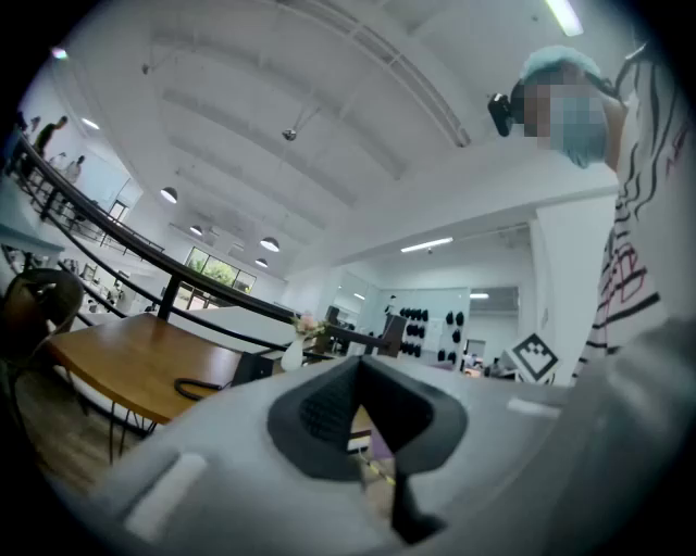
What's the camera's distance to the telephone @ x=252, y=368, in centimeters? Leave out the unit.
56.1
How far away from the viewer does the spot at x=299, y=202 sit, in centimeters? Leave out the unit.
420.8
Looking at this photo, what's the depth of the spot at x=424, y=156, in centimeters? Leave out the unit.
248.2
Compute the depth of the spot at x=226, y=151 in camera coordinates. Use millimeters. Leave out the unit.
2897
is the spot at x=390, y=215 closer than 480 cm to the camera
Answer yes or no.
yes
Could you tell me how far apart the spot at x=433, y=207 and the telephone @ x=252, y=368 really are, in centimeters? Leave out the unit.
232.1
